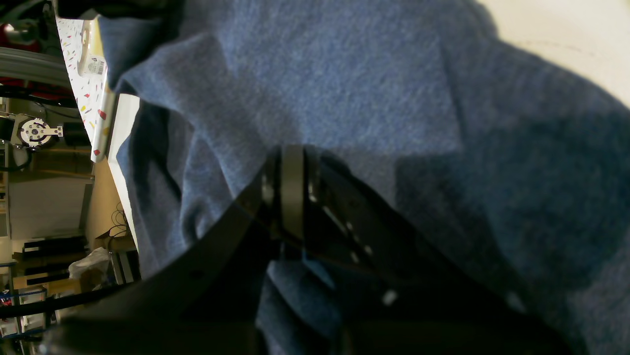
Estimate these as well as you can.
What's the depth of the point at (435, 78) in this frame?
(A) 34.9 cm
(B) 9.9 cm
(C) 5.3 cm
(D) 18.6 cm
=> (B)
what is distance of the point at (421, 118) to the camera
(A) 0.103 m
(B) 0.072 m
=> (A)
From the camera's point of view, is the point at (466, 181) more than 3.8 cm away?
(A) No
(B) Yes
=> (B)
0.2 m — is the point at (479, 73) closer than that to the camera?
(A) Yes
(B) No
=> (A)
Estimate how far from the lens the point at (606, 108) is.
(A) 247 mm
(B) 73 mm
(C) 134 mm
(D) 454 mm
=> (B)
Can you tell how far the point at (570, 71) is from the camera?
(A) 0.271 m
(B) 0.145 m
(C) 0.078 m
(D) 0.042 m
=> (C)
